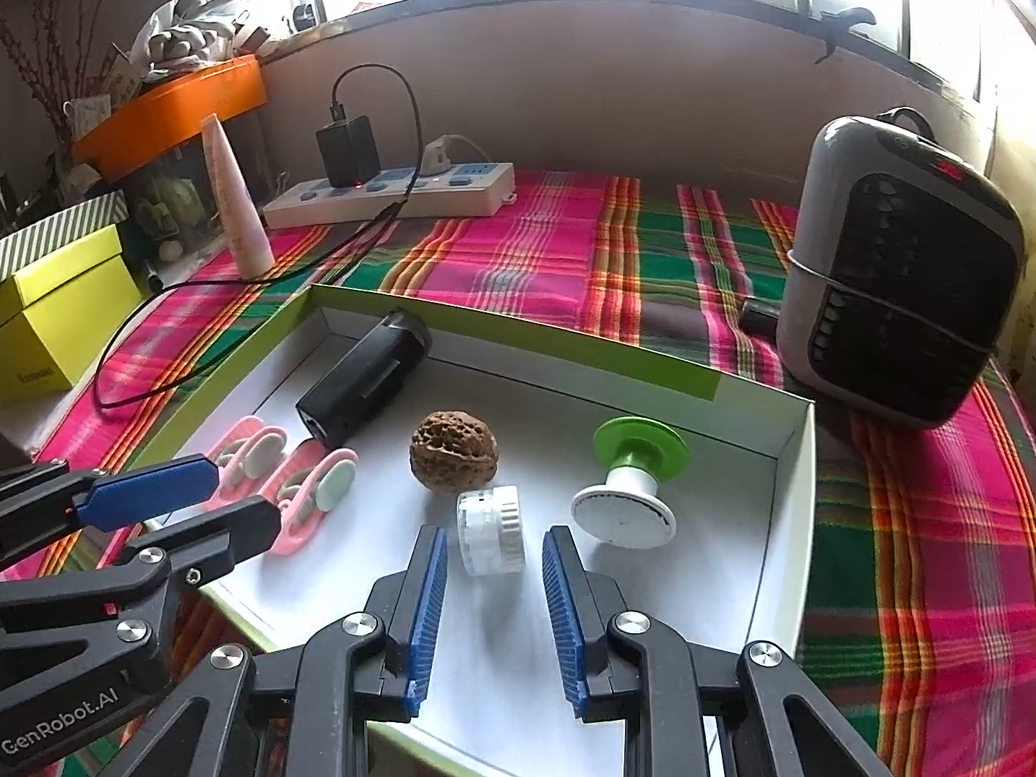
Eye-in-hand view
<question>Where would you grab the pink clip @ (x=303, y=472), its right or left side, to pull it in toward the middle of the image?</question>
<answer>right</answer>
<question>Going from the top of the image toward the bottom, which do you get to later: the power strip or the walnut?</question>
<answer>the walnut</answer>
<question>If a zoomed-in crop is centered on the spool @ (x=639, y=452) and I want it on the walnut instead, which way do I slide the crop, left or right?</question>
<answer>left</answer>
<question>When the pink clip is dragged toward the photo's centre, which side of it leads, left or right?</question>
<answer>right</answer>
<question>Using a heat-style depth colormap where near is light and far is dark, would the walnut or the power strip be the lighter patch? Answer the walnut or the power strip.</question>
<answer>the walnut</answer>
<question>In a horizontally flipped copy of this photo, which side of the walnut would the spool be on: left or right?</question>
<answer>left</answer>
